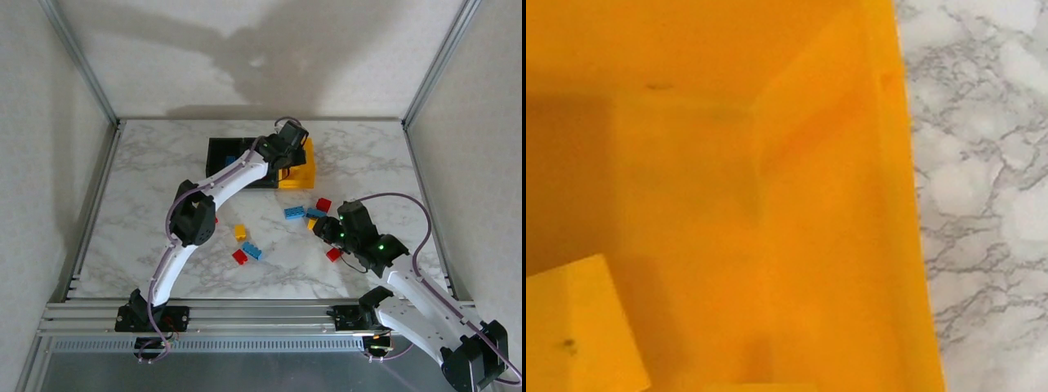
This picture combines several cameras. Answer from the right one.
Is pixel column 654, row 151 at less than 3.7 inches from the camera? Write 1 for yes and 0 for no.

0

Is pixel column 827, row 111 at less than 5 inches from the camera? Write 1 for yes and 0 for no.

0

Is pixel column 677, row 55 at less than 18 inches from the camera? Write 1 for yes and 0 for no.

1

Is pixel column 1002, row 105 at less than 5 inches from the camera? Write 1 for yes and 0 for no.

0

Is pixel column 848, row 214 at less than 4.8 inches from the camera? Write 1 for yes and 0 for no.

0

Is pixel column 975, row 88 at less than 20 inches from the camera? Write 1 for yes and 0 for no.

1

